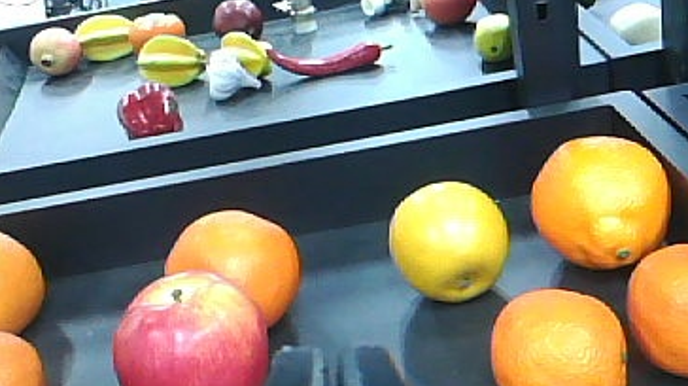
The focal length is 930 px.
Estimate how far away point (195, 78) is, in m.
1.304
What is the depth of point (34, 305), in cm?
74.0
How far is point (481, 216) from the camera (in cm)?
63.6
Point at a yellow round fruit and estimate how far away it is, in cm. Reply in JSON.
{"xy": [448, 231], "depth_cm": 62.9}
